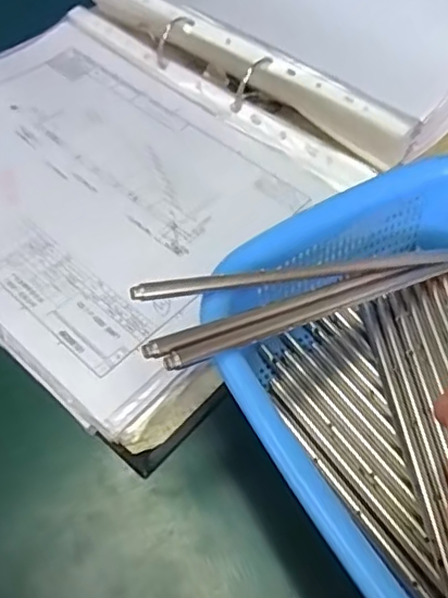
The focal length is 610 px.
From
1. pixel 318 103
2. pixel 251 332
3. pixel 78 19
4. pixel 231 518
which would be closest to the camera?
pixel 251 332

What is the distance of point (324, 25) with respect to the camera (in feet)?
1.64

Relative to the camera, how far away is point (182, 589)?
0.28 meters

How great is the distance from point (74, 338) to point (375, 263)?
0.17 metres

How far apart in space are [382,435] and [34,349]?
0.19 meters

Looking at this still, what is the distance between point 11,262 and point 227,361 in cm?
17.1

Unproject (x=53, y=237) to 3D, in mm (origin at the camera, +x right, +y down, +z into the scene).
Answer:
(-105, -39, 381)

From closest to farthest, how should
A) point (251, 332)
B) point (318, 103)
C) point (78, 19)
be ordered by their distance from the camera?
point (251, 332) → point (318, 103) → point (78, 19)

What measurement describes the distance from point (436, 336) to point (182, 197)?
0.18m

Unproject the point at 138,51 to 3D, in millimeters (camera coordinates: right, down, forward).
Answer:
(-67, -196, 473)

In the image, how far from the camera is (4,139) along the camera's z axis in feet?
1.40

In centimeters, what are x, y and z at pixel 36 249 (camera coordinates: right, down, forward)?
(-11.4, -3.1, 37.3)

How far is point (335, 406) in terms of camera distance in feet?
1.08

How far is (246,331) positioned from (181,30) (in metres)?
0.29

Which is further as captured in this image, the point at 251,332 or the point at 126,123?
the point at 126,123

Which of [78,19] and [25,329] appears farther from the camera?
[78,19]

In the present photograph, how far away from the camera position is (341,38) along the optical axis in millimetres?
494

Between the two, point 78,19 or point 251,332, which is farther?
point 78,19

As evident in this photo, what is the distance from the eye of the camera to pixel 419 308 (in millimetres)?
352

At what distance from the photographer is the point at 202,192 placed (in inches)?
15.86

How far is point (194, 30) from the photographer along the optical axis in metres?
0.45

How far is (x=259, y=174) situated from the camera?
0.42 m

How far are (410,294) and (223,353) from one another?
0.15 m
